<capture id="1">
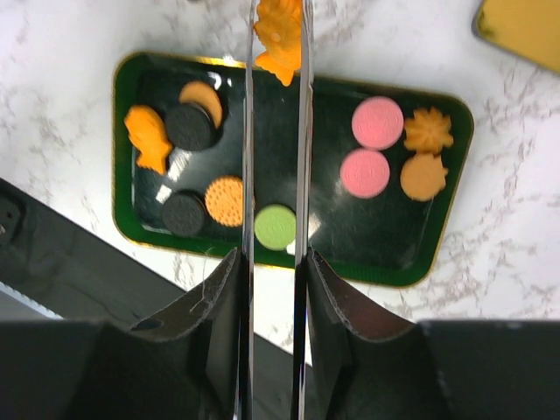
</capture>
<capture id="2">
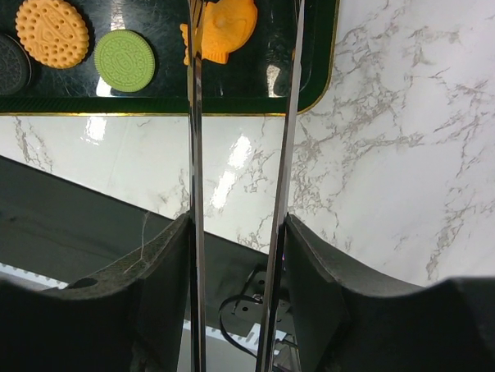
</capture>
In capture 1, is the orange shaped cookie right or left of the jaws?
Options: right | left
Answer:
left
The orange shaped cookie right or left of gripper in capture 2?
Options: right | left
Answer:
left
